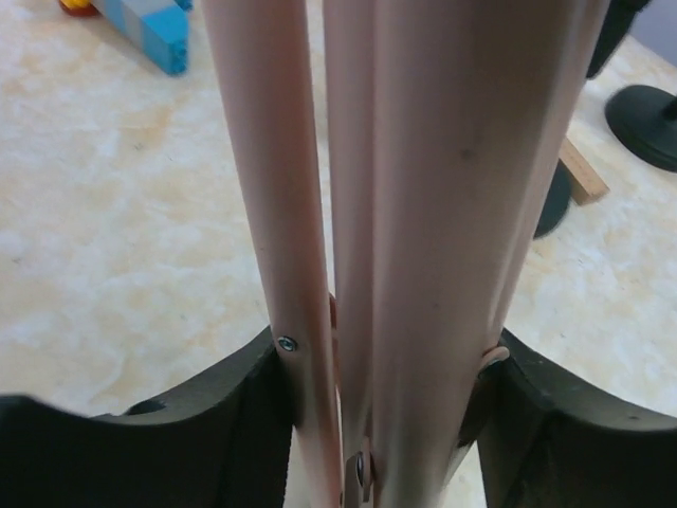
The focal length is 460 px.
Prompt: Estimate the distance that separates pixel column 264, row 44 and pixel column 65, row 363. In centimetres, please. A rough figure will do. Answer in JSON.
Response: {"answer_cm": 23}

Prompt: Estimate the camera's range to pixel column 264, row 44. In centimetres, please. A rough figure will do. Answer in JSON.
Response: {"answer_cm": 7}

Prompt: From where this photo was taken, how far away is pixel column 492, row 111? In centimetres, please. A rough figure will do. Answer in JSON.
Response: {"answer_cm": 6}

